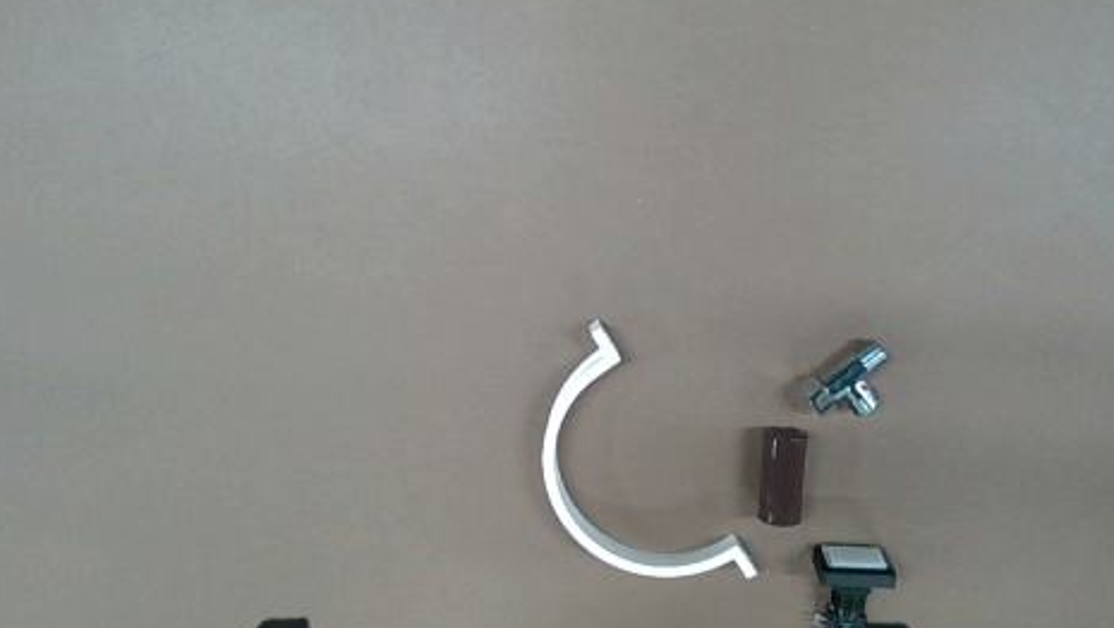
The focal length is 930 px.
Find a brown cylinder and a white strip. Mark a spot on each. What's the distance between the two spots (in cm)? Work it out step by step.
Brown cylinder: pixel (784, 451), depth ≈ 60.3 cm
White strip: pixel (724, 552), depth ≈ 61.8 cm
Gap in the image plane ≈ 7.9 cm
Depth gap = 61.8 - 60.3 = 1.5 cm
Distance = √(gap in the image plane² + depth gap²) = √(7.9² + 1.5²) = 8.0 cm
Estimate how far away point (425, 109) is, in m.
0.582
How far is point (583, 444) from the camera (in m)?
0.620
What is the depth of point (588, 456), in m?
0.622
